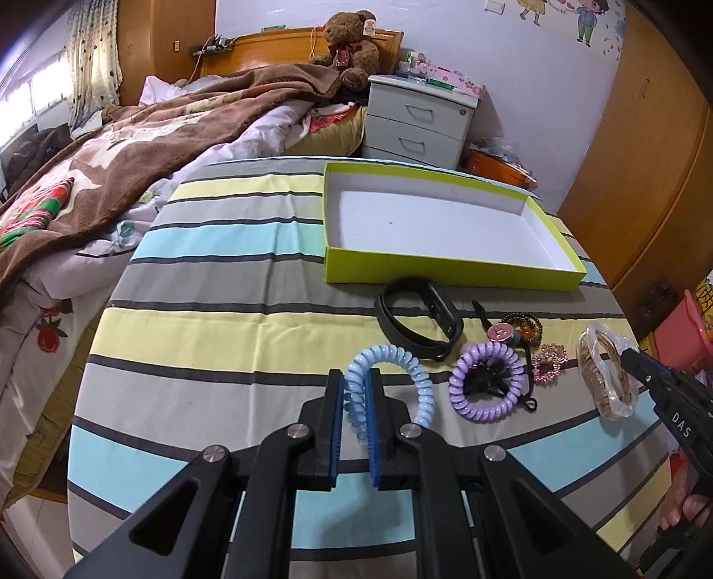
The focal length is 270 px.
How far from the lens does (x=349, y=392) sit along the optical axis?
0.400 ft

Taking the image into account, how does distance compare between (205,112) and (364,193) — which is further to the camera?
(205,112)

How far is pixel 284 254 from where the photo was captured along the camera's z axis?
218mm

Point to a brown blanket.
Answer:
(134, 147)

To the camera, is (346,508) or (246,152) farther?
(246,152)

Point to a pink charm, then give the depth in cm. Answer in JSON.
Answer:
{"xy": [500, 332], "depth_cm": 17.0}

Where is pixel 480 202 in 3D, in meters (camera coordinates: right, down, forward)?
(0.167, -0.136, 0.313)

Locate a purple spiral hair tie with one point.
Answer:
(486, 383)

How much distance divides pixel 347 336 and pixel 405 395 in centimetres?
5.4

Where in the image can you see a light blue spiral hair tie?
(415, 372)

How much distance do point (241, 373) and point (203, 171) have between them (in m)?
0.313

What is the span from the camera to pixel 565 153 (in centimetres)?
90.7

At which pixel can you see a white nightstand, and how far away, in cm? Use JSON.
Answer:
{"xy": [419, 120], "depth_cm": 80.9}

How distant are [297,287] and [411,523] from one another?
0.568 feet

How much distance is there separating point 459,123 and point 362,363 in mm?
987

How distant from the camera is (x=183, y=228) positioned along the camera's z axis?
0.231 meters

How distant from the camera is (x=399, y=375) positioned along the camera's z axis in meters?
0.167

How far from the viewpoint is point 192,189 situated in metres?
0.277

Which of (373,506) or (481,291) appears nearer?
(373,506)

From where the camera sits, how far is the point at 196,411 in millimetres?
135

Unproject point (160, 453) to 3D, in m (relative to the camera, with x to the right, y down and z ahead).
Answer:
(-0.113, 0.086, 0.115)

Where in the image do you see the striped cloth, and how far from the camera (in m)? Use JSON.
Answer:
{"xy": [223, 334], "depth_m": 0.168}

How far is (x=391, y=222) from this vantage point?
0.259m
